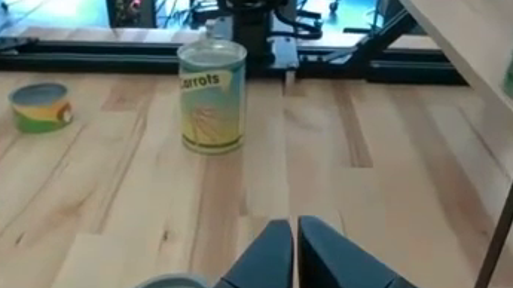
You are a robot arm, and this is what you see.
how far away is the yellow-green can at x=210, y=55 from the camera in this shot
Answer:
465 mm from the camera.
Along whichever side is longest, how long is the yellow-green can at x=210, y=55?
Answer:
It's about 115 mm long.
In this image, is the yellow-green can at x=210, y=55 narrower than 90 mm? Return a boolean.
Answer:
true
